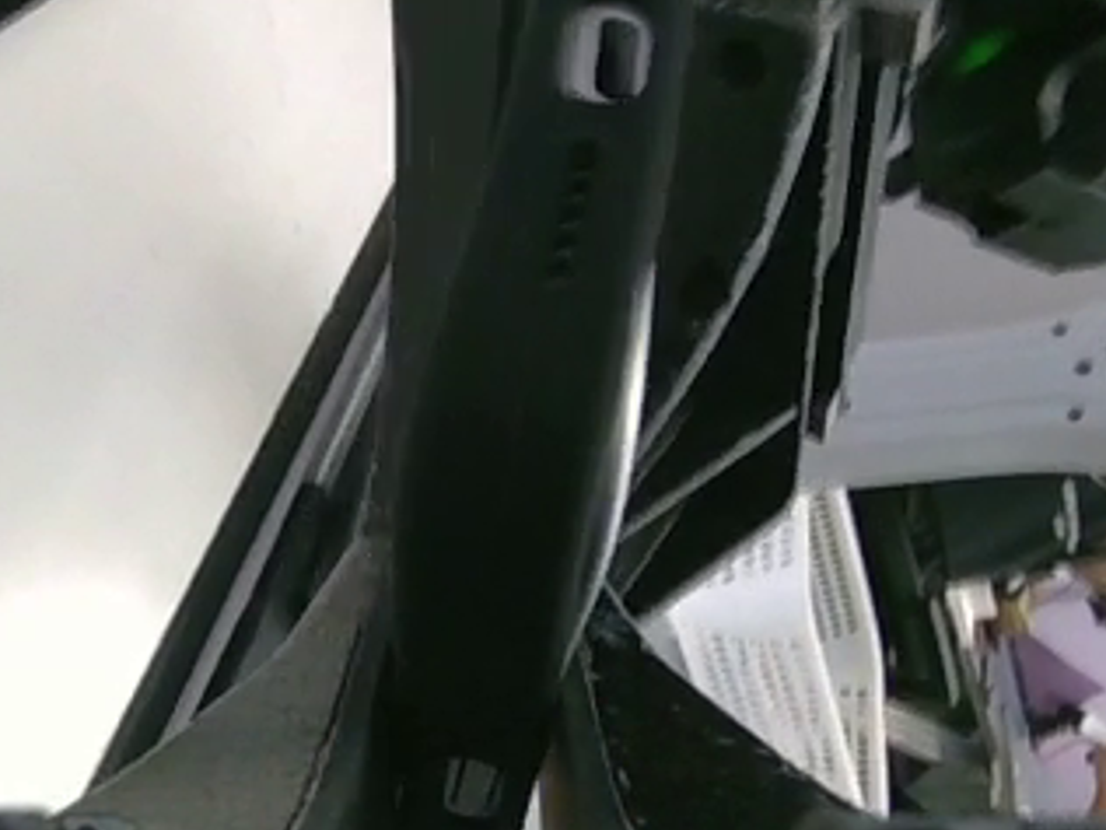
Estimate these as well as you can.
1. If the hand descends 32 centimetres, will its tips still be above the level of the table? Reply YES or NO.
NO
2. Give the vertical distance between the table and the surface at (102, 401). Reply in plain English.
Its height is 0.0 centimetres.
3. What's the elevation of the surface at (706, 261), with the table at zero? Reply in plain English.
Its height is 25.8 centimetres.
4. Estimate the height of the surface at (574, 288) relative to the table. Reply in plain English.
It's 27.5 centimetres up.
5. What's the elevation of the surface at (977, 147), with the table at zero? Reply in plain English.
It's 29.3 centimetres up.
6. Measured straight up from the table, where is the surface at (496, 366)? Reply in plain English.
Its height is 26.9 centimetres.
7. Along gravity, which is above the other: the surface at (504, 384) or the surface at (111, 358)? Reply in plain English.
It's the surface at (504, 384).
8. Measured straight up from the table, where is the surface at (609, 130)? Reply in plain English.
Its height is 27.8 centimetres.
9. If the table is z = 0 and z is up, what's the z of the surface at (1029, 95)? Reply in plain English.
It's 30.5 centimetres up.
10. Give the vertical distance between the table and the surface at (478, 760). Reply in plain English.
Its height is 25.9 centimetres.
